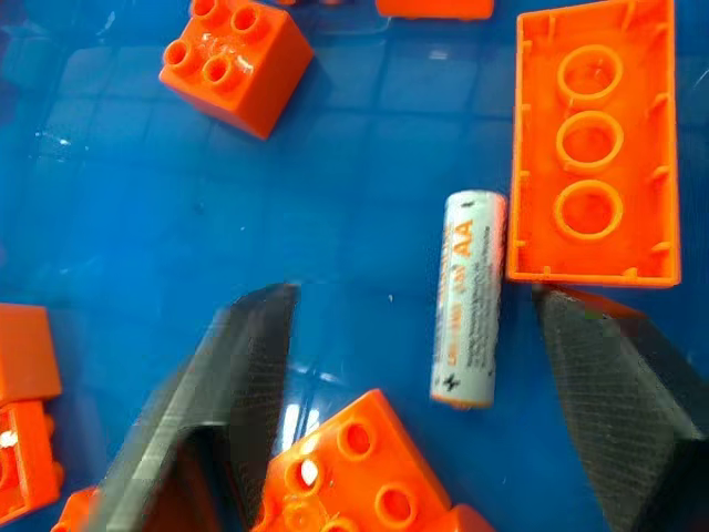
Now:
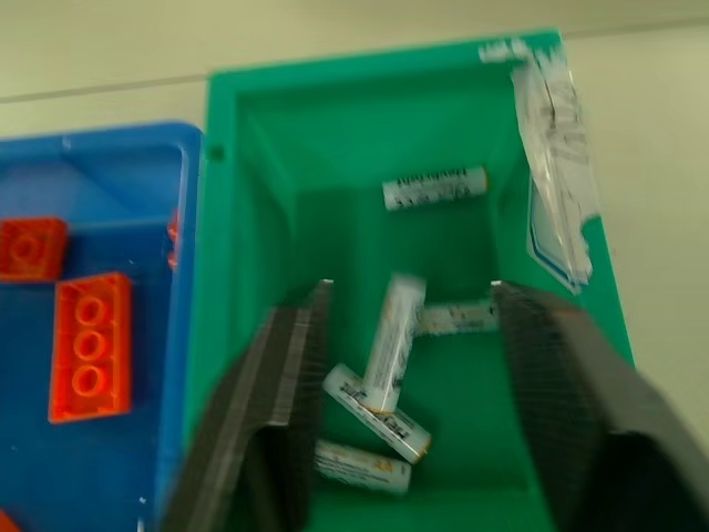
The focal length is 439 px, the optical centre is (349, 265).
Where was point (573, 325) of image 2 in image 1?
on the gripper
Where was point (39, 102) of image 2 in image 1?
out of view
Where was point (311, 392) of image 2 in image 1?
on the gripper
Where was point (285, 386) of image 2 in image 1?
on the gripper
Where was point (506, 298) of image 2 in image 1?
on the gripper
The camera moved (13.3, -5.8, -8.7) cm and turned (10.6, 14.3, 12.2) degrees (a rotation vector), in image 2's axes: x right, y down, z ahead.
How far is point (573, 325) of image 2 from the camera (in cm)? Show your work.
Match in image 1: it moves with the camera, so can't triangulate
Depth by eye: about 7.0 cm
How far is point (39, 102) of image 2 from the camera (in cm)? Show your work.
Match in image 1: out of view, so can't triangulate
Depth by eye: about 25.6 cm
